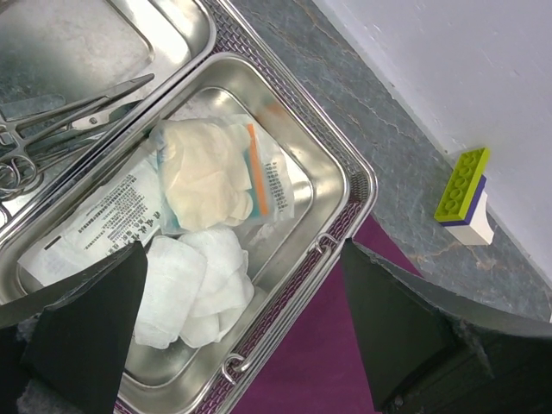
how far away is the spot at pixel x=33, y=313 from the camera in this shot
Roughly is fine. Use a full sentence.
Along the camera's viewing axis, the spot at pixel x=33, y=313 is 3in out.
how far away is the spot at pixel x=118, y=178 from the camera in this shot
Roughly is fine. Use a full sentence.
Along the camera's viewing axis, the spot at pixel x=118, y=178 is 11in out.
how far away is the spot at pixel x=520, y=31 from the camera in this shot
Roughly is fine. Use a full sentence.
Along the camera's viewing axis, the spot at pixel x=520, y=31 is 13in out.
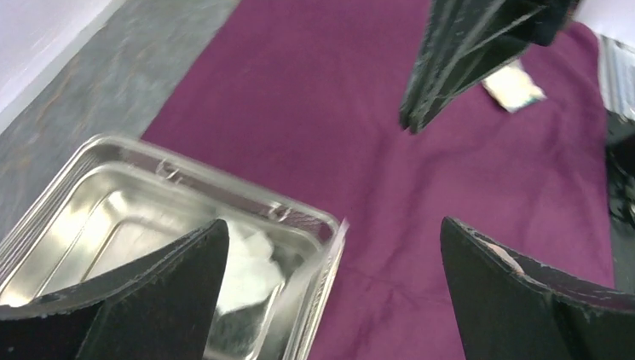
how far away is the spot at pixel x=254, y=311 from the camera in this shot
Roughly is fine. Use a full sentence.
Along the camera's viewing axis, the spot at pixel x=254, y=311 is 14in out.
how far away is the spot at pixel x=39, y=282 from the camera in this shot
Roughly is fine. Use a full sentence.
Along the camera's viewing axis, the spot at pixel x=39, y=282 is 13in out.
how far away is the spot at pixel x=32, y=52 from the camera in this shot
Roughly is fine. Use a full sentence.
Along the camera's viewing axis, the spot at pixel x=32, y=52 is 17in out.
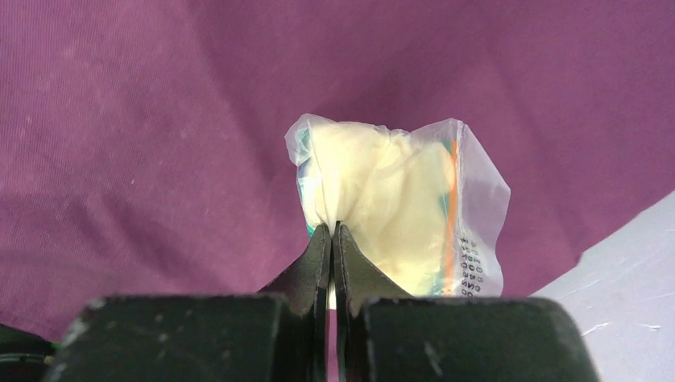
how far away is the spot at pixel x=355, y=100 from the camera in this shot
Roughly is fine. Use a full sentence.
Along the camera's viewing axis, the spot at pixel x=355, y=100 is 7in out.
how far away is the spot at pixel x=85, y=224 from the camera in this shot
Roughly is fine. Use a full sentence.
Along the camera's viewing axis, the spot at pixel x=85, y=224 is 7in out.
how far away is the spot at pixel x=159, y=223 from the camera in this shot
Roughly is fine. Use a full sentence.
Along the camera's viewing axis, the spot at pixel x=159, y=223 is 7in out.
